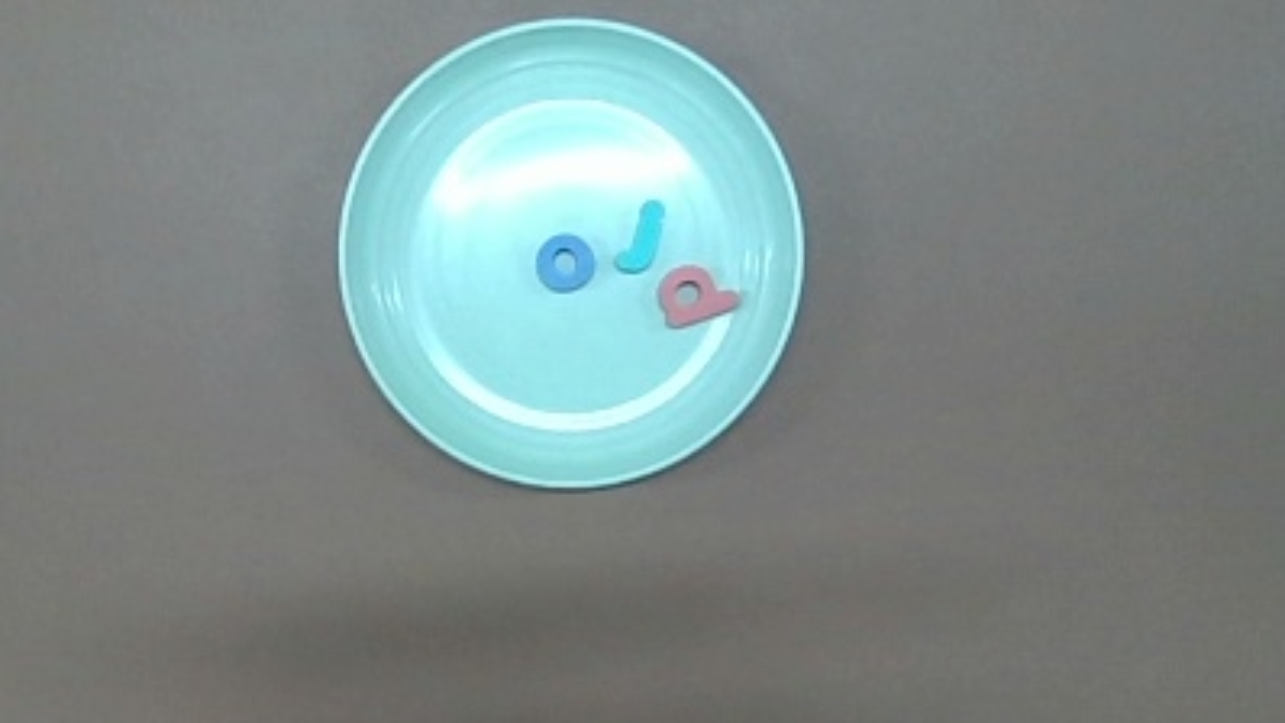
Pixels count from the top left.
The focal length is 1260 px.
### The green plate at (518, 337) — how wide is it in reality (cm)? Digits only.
19.6

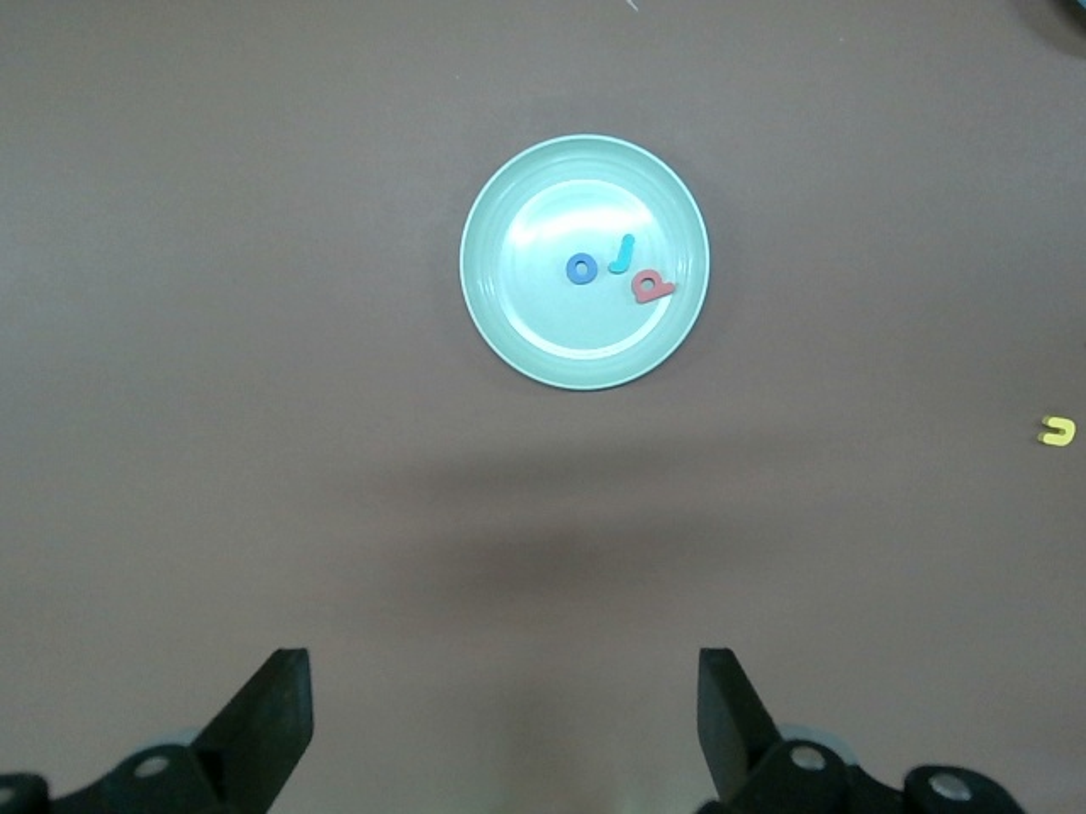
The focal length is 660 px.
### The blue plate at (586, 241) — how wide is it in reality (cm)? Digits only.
19.6

